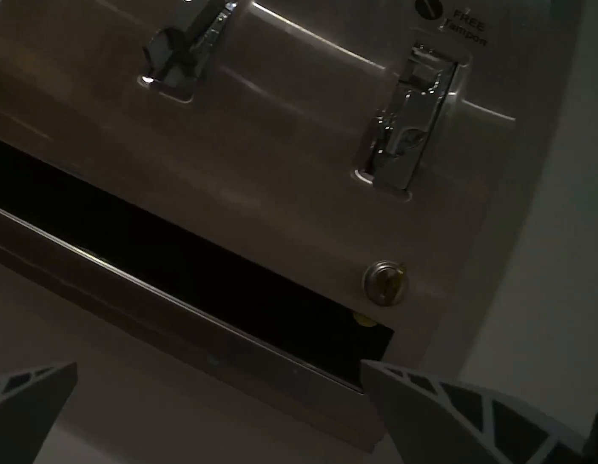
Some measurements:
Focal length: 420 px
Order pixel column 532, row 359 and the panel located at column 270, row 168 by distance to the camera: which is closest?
the panel located at column 270, row 168
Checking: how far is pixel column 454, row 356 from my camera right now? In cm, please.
27.0 cm
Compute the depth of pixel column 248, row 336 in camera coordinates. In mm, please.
205 mm
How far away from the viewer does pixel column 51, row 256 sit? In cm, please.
19.9 cm
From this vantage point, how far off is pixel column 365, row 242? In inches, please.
8.5 in
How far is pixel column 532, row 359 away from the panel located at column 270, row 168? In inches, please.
8.5 in
